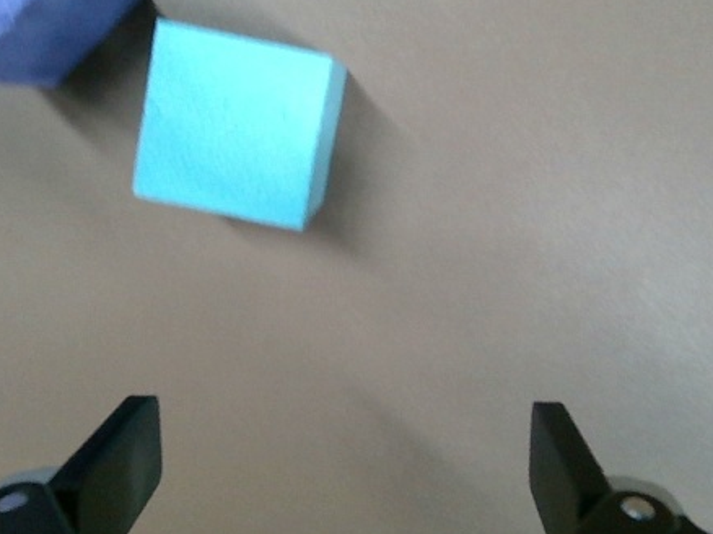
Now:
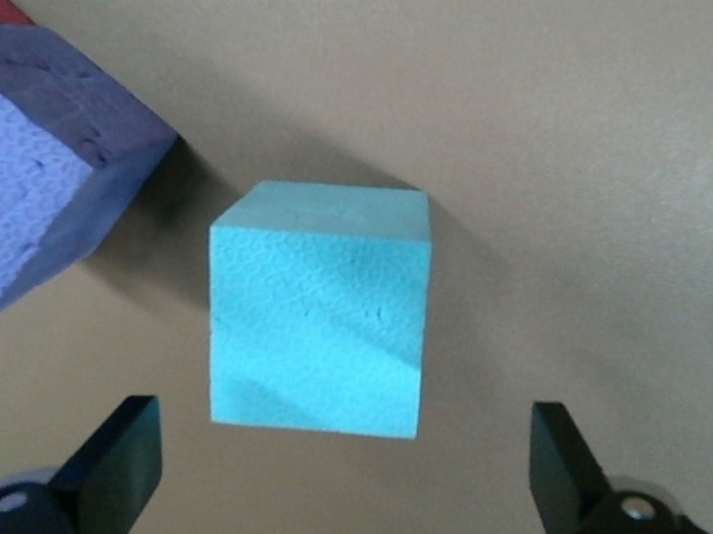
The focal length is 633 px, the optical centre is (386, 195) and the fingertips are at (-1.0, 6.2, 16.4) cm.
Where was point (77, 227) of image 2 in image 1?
[47, 31]
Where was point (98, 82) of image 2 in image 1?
out of view
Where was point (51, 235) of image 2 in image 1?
[25, 20]
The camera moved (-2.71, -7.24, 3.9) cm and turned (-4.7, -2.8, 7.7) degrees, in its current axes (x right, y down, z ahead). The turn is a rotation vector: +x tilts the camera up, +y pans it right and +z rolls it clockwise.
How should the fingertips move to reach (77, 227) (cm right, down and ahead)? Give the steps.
Same point in image 1: (47, 31)
Lens distortion: small
Corrected for the turn = (47, 31) rotated by (4.7, 2.8, -7.7) degrees = (57, 25)
Shift in y = 25 - 227 = -202 px
Pixels from centre = 25 - 195 = -170 px
Depth = (focal length × move down - pixels from centre × move ahead) / shift = (633 × (-7.24) - (-170) × 3.9) / (-202) = (-4582.92 - (-663)) / (-202) = -3919.92 / (-202) = 19.4 cm
Right of the camera = (x - centre x) × depth / focal length = (77 - 386) × 19.4 / 633 = -9.5 cm
Down from the camera = (y - centre y) × depth / focal length = (227 - 195) × 19.4 / 633 = 1.0 cm
Offset = (right, down, depth) - fingertips = (-9.5, 1.0, 19.4) - (-1.0, 6.2, 16.4) = (-8.5, -5.2, 3.0) cm
Between the fingers? no
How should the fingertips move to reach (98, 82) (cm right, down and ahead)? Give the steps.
Same point in image 1: out of view, so can't triangulate
Estimated depth ≈ 21.0 cm
Right of the camera = (x - centre x) × depth / focal length = (98 - 386) × 21.0 / 633 = -9.6 cm
Down from the camera = (y - centre y) × depth / focal length = (82 - 195) × 21.0 / 633 = -3.7 cm
Offset = (right, down, depth) - fingertips = (-9.6, -3.7, 21.0) - (-1.0, 6.2, 16.4) = (-8.6, -9.9, 4.6) cm
Between the fingers? no
